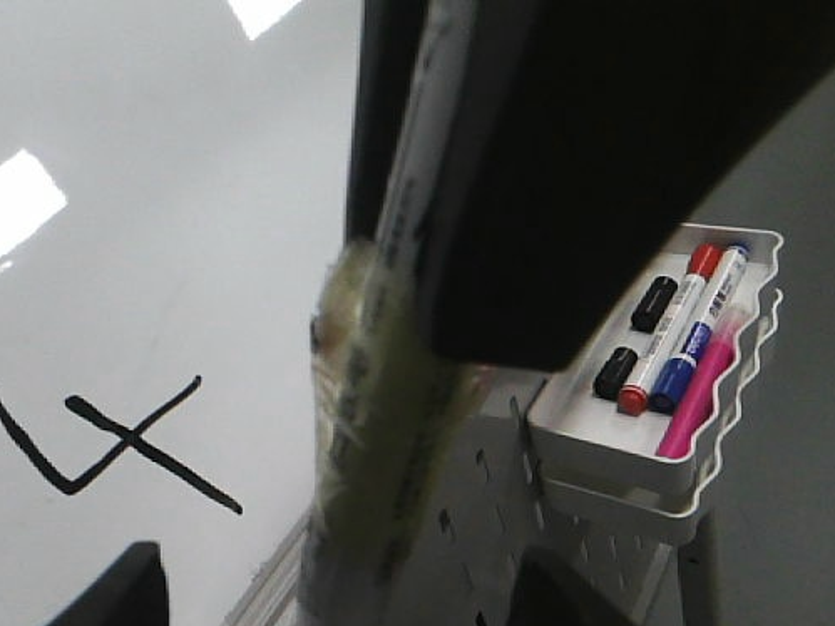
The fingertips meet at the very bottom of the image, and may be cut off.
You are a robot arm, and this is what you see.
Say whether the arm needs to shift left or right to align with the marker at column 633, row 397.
Right

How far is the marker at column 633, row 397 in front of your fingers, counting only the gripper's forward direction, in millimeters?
About 325 millimeters

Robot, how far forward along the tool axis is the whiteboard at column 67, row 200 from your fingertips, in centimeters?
About 16.2 centimeters

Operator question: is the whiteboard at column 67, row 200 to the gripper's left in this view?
Yes

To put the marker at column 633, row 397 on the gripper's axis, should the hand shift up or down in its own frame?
Down

